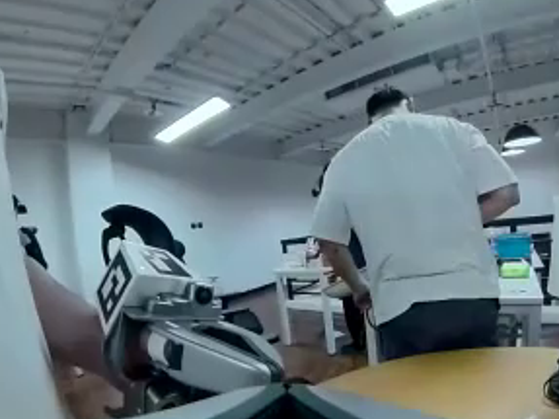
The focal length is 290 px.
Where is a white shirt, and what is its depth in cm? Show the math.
Location: (406, 186)
Endpoints: (317, 205), (483, 231)
Size in the image = sqrt((483 - 317)^2 + (231 - 205)^2) = 168 px
Actual size: about 51.9 cm
Distance from the camera = focal length * actual size / size in the image = 290 * 51.9 / 168 = 89.6 cm
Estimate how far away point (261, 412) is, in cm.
8.9
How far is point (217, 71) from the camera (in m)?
3.278
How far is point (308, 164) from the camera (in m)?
5.806
